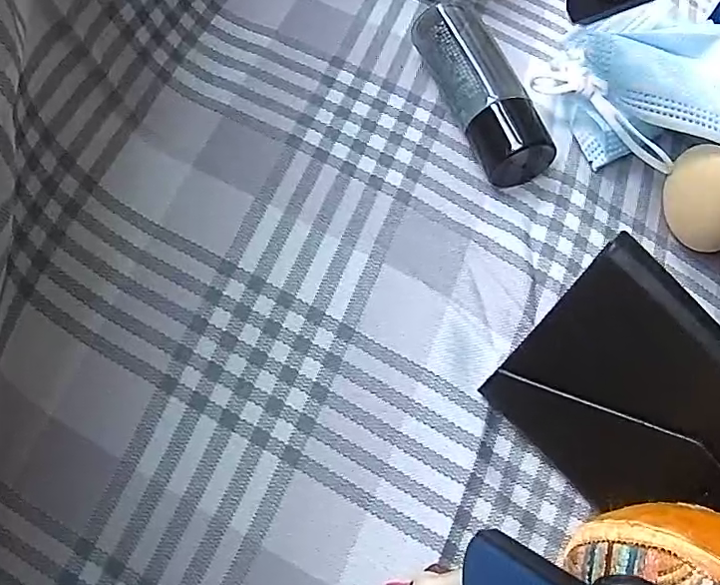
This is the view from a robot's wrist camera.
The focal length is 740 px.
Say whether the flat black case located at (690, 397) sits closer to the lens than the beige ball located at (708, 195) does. yes
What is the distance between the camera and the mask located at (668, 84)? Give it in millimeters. 242 mm
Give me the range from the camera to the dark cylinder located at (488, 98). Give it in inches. 9.7 in
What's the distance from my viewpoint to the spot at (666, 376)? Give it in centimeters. 18.8 cm
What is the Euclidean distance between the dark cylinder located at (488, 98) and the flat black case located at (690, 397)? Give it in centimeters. 11.8 cm
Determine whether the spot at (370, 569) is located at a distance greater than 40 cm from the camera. no
